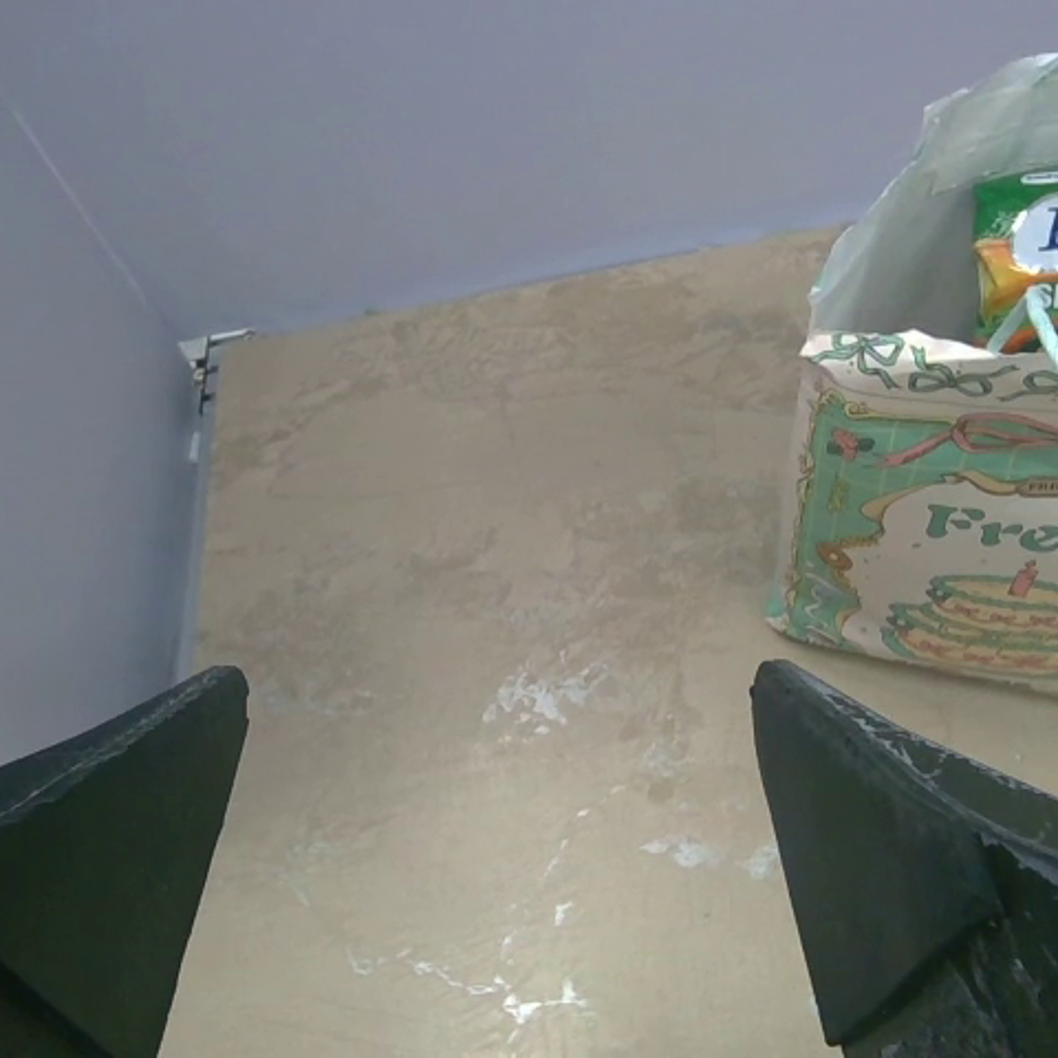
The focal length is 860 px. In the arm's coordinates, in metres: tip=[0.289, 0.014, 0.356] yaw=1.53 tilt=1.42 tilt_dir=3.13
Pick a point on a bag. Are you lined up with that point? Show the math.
Bag: at (1015, 519)
Spot straight below the gripper: (619, 956)
Error right in the image: about 0.172 m
Error up in the image: about 0.128 m
Image right, in the arm's axes = (cos(yaw), sin(yaw)) = (cos(1.53), sin(1.53)) = (0.041, 0.999)
Image up, in the arm's axes = (-sin(yaw), cos(yaw)) = (-0.999, 0.041)
Move = error right * image right + error up * image up = 0.172 * (0.041, 0.999) + 0.128 * (-0.999, 0.041) = (-0.121, 0.177) m
New position = tip + move = (0.289, 0.014) + (-0.121, 0.177) = (0.168, 0.191) m
Distance to move = sqrt((-0.121)^2 + 0.177^2) = 0.214 m
Lined up (within 0.02 m)? 0.214 >= 0.02, so no
